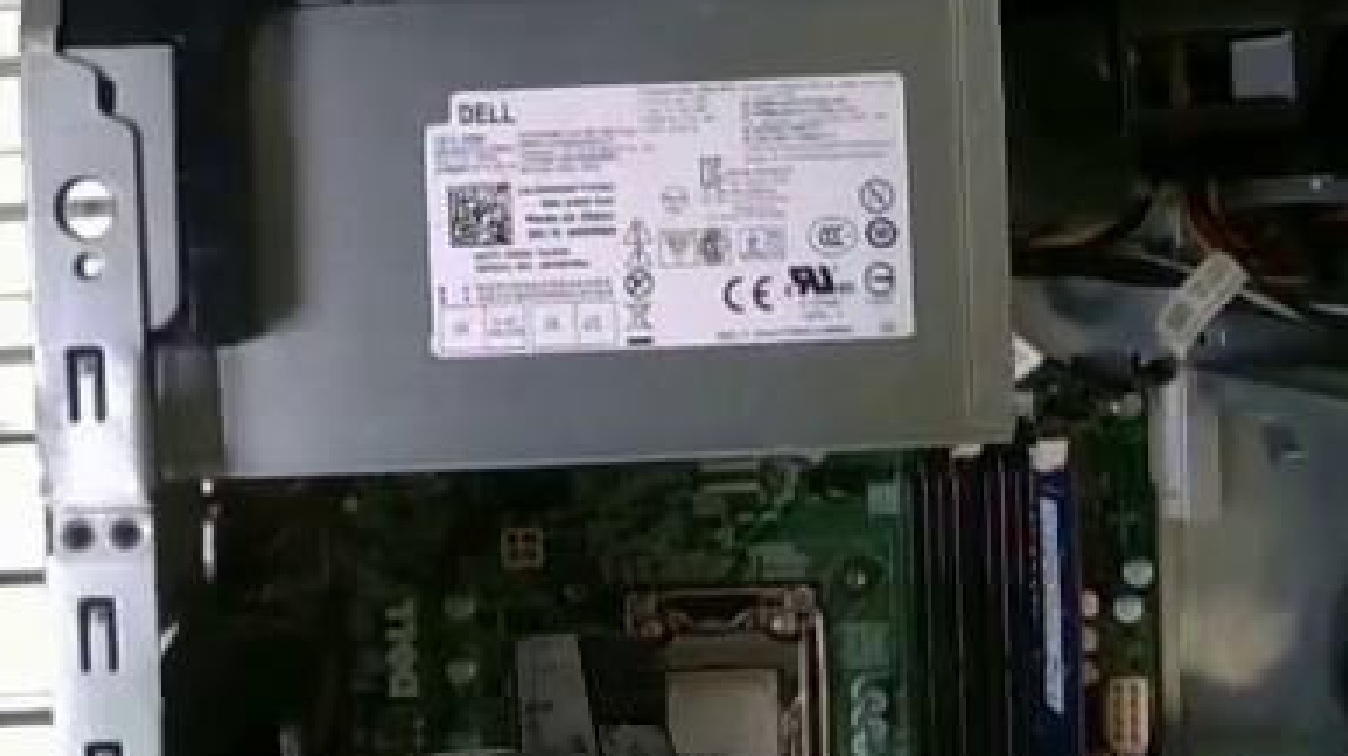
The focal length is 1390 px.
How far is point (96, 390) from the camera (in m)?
0.21
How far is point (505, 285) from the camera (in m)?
0.22
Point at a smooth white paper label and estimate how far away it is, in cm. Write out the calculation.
Pixel: (698, 211)
Opposite edges: (430, 226), (909, 205)
Apparent size = sqrt((909 - 430)^2 + (226 - 205)^2) = 479 px
True size: about 7.8 cm
Depth = focal length * true size / apparent size = 1390 * 7.8 / 479 = 22.6 cm
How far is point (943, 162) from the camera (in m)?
0.22
